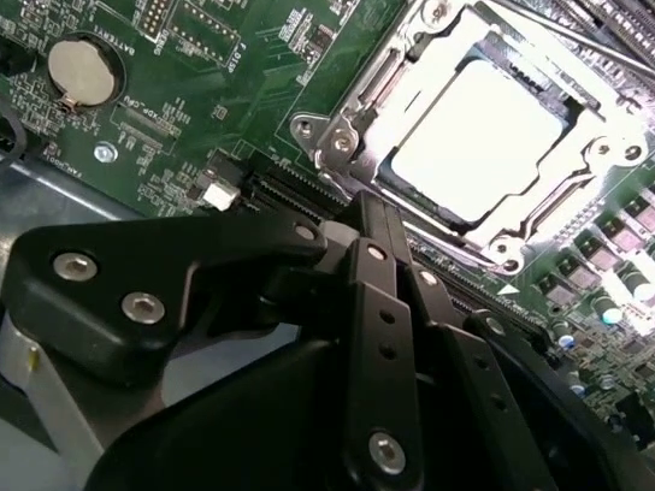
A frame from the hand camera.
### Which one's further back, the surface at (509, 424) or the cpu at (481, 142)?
cpu at (481, 142)

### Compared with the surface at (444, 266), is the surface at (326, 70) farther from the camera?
no

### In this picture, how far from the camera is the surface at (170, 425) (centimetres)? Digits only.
6.4

